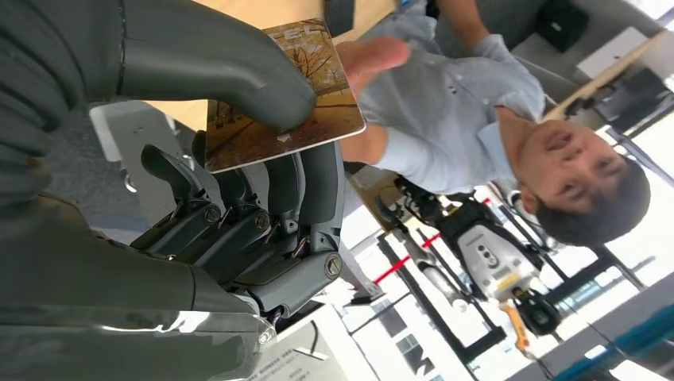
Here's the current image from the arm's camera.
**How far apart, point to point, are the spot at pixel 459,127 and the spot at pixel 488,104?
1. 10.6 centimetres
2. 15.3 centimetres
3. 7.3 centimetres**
3.

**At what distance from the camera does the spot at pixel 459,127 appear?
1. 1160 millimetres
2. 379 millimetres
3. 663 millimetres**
3.

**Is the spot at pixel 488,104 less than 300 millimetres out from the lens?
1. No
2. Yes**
1.

